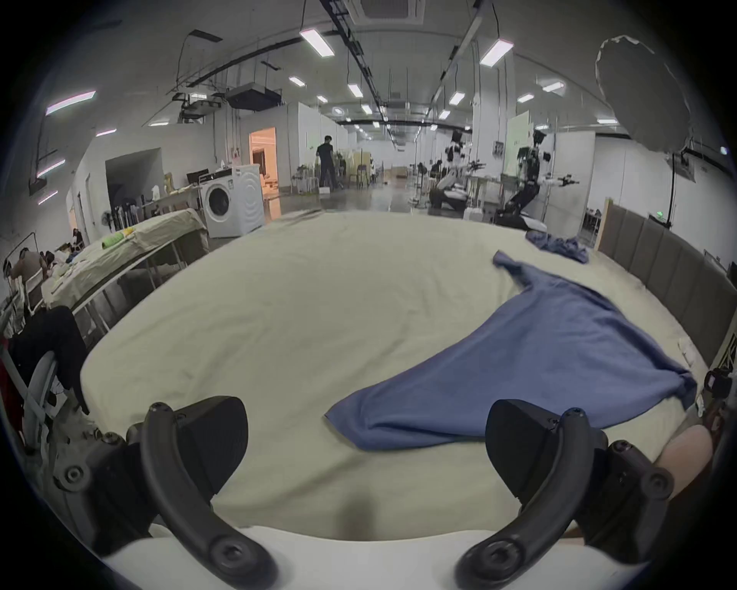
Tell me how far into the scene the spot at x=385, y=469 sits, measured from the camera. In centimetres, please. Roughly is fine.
15 cm
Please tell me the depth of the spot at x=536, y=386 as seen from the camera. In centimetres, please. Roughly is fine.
20 cm
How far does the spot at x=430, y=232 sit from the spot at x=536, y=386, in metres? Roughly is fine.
0.63 m
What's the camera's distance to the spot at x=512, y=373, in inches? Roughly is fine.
9 in
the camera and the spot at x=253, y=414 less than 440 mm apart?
Yes
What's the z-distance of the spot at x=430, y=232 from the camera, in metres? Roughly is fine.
0.73 m
